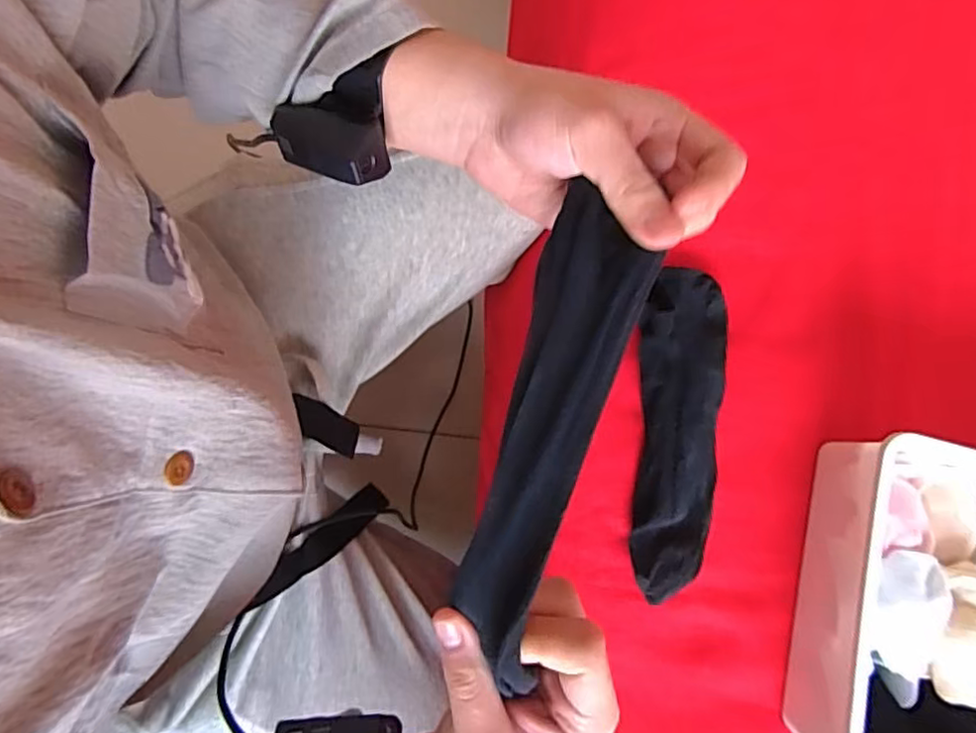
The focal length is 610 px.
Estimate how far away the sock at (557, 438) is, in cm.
28.0
